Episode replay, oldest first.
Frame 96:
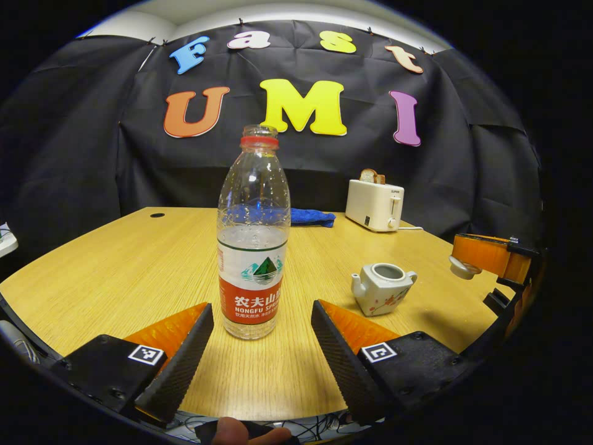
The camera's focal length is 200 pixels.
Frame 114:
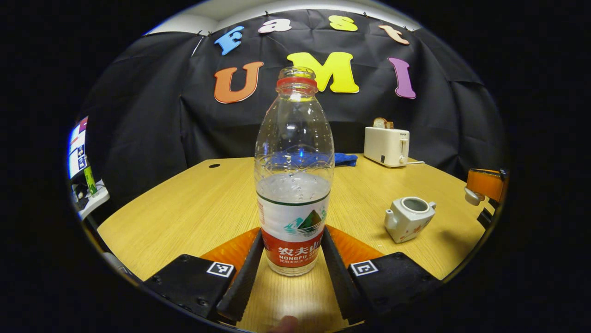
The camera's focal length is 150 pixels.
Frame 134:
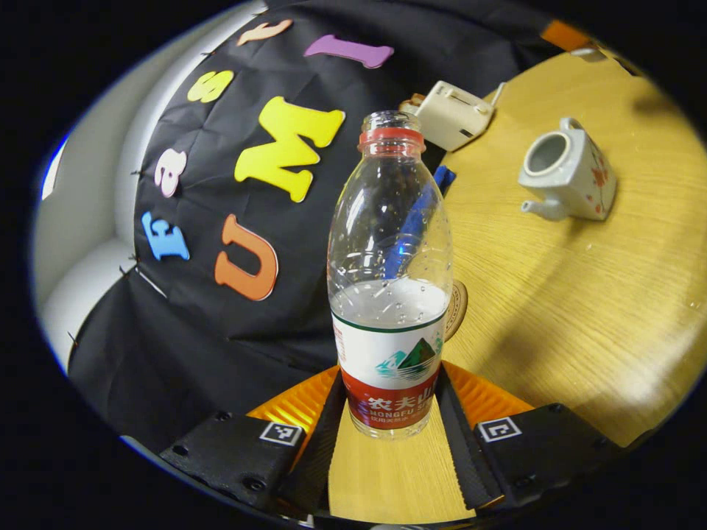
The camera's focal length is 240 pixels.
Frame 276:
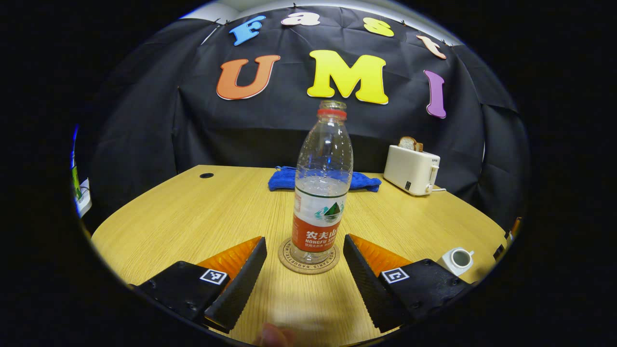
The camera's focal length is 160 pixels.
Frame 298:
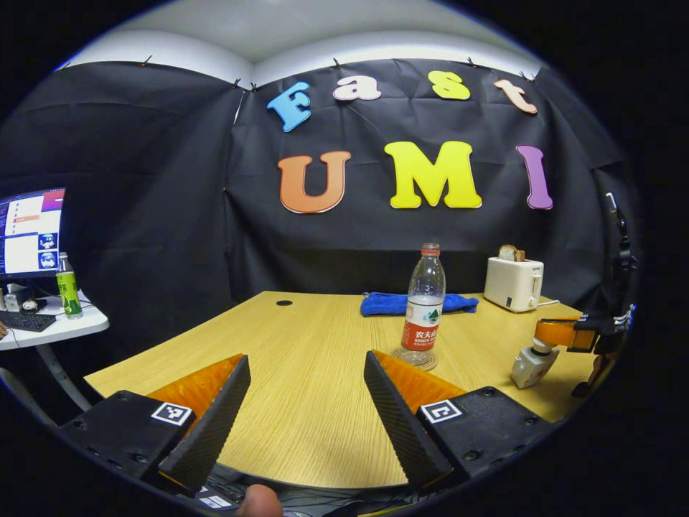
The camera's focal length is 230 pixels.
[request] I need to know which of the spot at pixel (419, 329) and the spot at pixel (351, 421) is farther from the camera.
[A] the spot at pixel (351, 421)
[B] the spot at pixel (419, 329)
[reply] B
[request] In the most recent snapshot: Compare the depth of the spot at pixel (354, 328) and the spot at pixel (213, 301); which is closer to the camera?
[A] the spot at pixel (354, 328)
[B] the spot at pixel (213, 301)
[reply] A
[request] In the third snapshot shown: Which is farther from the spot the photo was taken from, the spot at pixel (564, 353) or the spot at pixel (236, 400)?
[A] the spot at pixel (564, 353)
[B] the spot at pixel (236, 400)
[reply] B
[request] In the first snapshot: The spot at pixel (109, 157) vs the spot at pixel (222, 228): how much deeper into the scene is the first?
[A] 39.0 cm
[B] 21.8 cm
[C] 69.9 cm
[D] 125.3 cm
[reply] A
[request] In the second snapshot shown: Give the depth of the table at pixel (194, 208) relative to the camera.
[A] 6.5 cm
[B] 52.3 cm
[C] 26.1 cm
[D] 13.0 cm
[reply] C
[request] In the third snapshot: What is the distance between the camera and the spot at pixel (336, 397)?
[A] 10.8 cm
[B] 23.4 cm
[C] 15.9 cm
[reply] A
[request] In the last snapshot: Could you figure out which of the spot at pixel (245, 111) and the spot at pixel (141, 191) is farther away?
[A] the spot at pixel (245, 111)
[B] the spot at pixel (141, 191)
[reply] A
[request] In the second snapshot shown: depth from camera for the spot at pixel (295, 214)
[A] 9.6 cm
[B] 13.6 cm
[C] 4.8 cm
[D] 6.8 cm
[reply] A
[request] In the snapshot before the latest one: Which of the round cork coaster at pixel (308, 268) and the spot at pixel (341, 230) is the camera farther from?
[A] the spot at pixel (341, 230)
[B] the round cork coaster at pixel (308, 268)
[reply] A
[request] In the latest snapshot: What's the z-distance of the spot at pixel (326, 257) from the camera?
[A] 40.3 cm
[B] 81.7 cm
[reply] B
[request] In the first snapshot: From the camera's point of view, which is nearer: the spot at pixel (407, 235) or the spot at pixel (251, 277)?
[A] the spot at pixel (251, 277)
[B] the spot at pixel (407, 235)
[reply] A
